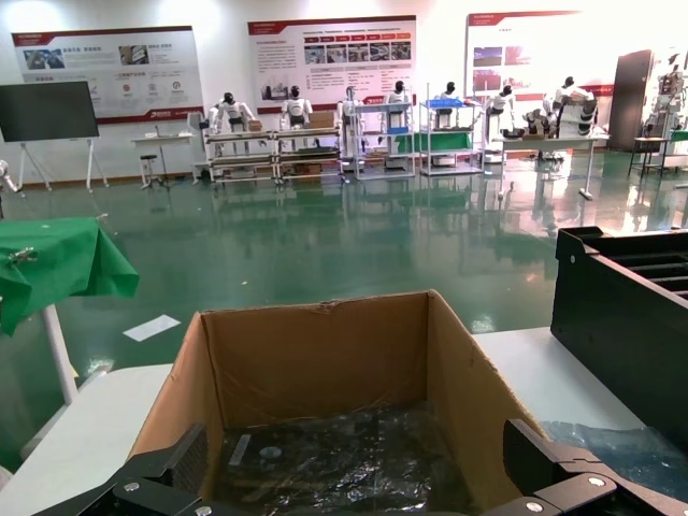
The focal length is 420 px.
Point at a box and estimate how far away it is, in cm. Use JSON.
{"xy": [261, 366], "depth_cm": 43.7}
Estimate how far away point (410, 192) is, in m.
5.547
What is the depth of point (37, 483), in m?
0.413
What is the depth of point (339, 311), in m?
0.425
